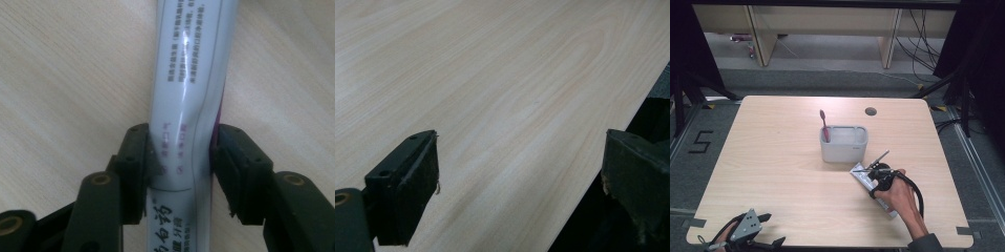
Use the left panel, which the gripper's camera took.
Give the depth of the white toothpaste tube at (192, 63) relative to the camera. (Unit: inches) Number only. 3.0
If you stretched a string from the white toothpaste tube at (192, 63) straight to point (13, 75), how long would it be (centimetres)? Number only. 10.2
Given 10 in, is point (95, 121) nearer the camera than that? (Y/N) Y
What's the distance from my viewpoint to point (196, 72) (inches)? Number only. 3.1
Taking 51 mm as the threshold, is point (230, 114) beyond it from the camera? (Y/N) Y
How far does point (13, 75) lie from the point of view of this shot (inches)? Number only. 4.8
